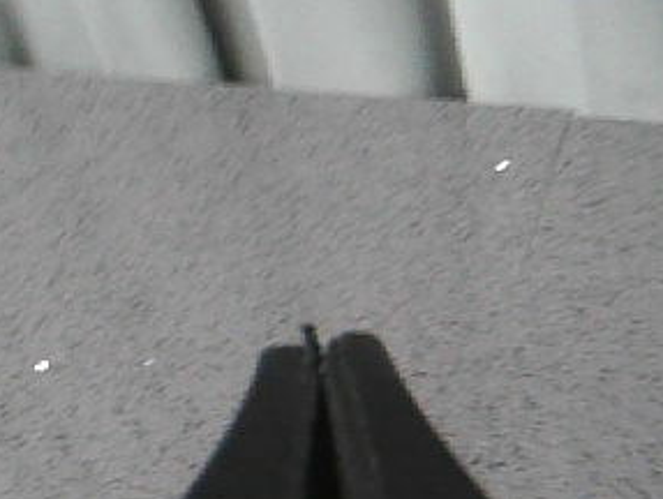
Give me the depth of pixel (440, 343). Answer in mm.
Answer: 505mm.
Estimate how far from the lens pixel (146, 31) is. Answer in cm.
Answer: 66cm.
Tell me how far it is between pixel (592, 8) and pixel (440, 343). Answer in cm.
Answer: 18cm.
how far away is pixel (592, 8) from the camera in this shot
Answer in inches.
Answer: 21in.
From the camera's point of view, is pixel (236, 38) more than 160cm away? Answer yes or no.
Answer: No.
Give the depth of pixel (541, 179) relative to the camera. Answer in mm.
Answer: 563mm.
